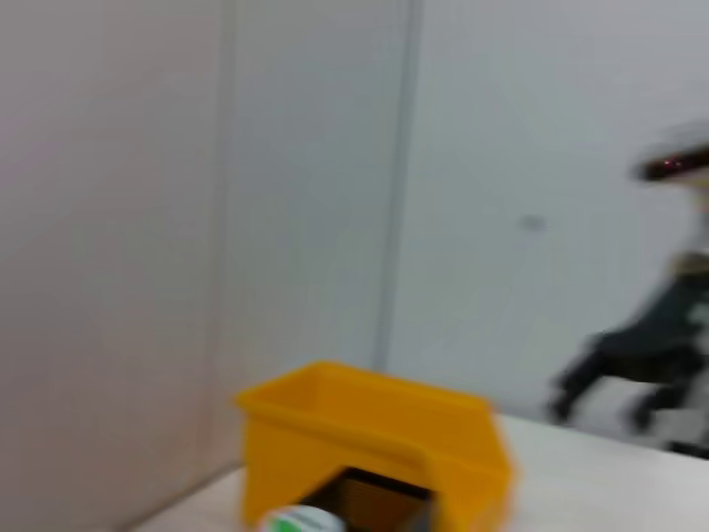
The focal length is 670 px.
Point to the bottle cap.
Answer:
(290,521)

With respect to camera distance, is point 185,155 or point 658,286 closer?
point 185,155

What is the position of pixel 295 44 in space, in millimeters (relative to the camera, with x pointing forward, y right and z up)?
(724, -56, 240)

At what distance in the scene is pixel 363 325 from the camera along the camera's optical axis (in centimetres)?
99.5

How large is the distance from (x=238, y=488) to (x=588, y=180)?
568 mm

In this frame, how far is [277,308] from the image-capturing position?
0.775 m

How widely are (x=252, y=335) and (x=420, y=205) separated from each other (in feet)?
1.122

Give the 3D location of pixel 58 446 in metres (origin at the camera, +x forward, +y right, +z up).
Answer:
(0.524, -0.222, -0.136)

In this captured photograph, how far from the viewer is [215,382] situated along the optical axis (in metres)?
0.689

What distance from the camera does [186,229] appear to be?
616mm

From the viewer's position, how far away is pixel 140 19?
533 millimetres

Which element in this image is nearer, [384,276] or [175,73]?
[175,73]

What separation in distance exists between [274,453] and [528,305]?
47.9cm

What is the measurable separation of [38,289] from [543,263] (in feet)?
2.089

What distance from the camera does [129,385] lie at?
0.582m

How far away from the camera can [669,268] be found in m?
0.844

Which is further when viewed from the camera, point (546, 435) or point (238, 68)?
point (546, 435)

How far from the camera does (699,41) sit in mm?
808
